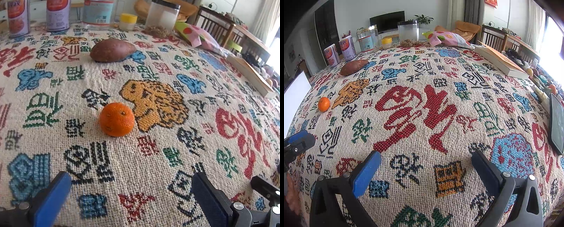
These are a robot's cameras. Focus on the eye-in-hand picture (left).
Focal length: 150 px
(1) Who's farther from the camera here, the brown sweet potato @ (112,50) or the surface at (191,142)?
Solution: the brown sweet potato @ (112,50)
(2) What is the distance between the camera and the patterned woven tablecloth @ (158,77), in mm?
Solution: about 242 millimetres
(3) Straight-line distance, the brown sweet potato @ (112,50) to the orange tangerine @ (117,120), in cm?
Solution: about 13.5 centimetres
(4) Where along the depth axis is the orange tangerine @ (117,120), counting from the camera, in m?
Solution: about 0.133 metres
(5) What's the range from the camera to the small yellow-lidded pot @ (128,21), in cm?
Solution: about 37.0 centimetres
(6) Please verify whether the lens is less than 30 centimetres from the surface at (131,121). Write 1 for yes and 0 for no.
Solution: 1
